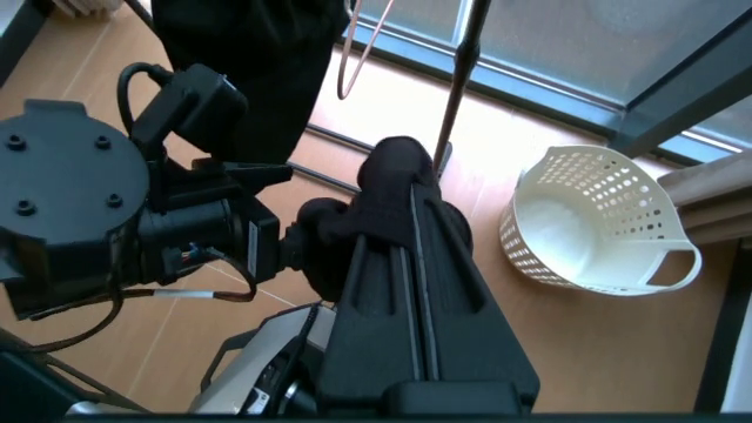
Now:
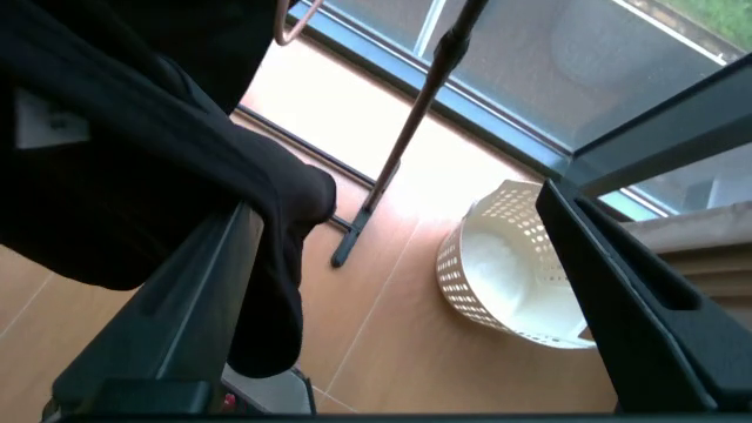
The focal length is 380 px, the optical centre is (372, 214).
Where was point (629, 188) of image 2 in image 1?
[691, 130]
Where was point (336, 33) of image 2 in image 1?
[375, 39]
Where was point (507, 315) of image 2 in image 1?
[576, 273]
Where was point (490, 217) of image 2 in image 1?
[546, 184]
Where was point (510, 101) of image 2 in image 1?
[551, 68]
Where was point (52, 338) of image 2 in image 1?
[192, 334]
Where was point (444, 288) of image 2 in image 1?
[510, 255]
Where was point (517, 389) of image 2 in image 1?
[597, 343]
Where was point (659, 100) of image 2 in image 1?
[706, 38]
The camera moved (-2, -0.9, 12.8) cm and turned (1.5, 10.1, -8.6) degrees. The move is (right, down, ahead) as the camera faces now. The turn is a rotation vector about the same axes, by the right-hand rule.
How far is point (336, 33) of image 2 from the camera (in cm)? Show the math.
In image 1: (375, 39)
Lens distortion: small
Without the rotation = (375, 39) rotated by (-1.5, -10.1, 8.6) degrees = (334, 47)
Parallax in y = 47 - 33 = 14 px
Pixels from centre = 47 - 214 = -167 px
Depth = (focal length * move down - pixels from centre * move ahead) / parallax = (380 * (-0.9) - (-167) * 12.8) / 14 = (-342 - (-2137.6)) / 14 = 1795.6 / 14 = 128.3 cm
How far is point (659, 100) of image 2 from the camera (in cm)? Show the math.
In image 1: (706, 38)
Lens distortion: small
Without the rotation = (706, 38) rotated by (-1.5, -10.1, 8.6) degrees = (618, 111)
Parallax in x = 618 - 659 = -41 px
Pixels from centre = 618 - 372 = 246 px
Depth = (focal length * move right - pixels from centre * move ahead) / parallax = (380 * (-2) - 246 * 12.8) / (-41) = (-760 - 3148.8) / (-41) = -3908.8 / (-41) = 95.3 cm
